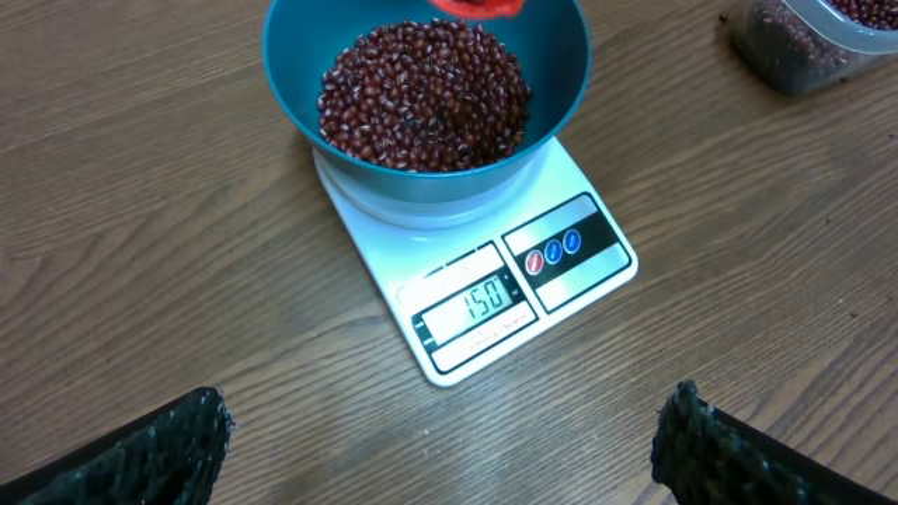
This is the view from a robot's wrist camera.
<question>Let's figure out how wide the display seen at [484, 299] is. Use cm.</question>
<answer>Something like 2 centimeters.</answer>
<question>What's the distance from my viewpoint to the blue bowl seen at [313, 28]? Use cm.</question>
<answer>26 centimeters.</answer>
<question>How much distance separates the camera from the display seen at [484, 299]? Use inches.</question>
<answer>Maybe 11 inches.</answer>
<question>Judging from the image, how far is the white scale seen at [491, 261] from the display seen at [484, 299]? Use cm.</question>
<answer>It's about 2 centimeters.</answer>
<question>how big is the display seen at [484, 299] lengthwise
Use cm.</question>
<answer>5 centimeters end to end.</answer>
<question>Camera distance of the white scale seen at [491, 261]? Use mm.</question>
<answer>Maybe 275 millimeters.</answer>
